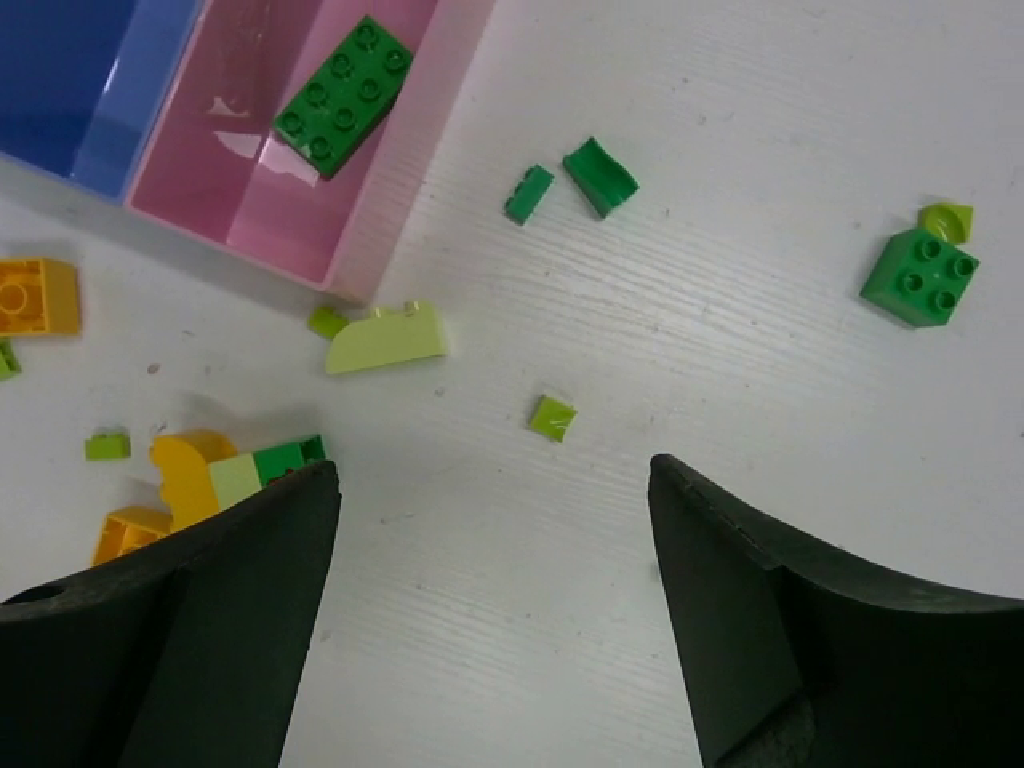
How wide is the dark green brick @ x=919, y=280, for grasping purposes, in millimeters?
36 mm

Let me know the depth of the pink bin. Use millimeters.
253 mm

